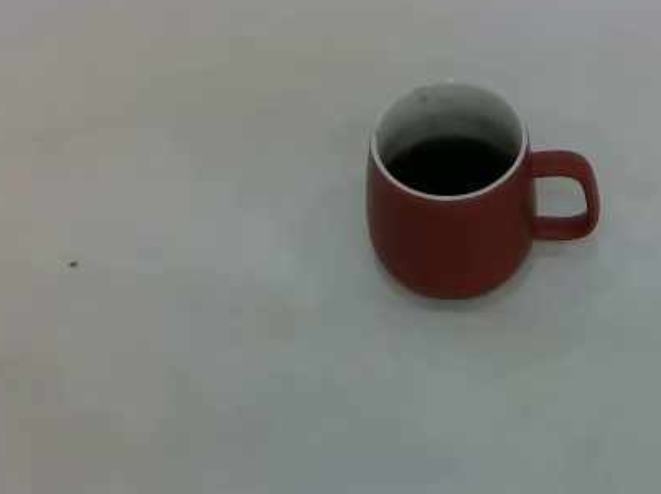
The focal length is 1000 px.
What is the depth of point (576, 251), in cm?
57.8
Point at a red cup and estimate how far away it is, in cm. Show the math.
Location: (447, 246)
Endpoints: (413, 90), (517, 268)
Apparent size = sqrt((517 - 413)^2 + (268 - 90)^2) = 206 px
Actual size: about 10.7 cm
Distance = focal length * actual size / apparent size = 1000 * 10.7 / 206 = 51.9 cm
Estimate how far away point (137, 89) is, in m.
0.641
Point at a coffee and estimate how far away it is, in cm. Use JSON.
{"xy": [440, 165], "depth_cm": 54.5}
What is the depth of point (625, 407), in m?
0.527
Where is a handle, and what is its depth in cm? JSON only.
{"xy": [546, 163], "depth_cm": 51.4}
